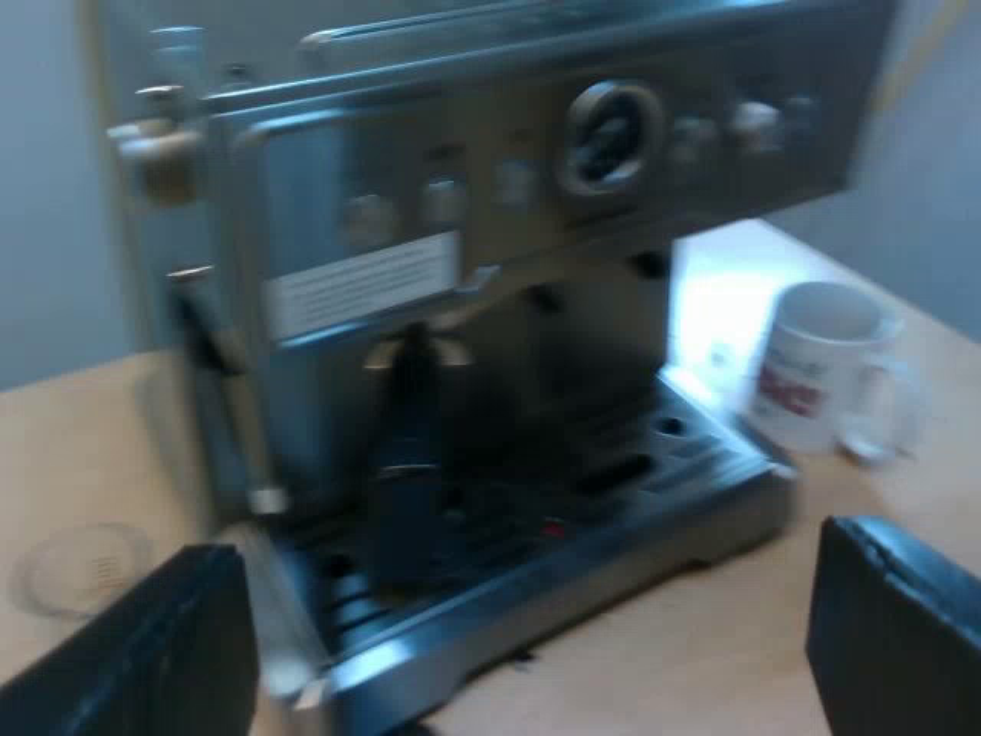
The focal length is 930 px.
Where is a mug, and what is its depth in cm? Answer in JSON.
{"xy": [825, 359], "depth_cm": 59.4}
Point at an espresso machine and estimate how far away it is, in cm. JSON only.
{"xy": [410, 213], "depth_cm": 33.2}
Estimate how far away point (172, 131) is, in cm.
33.5
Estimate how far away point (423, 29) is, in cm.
31.4
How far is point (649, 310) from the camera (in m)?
0.594
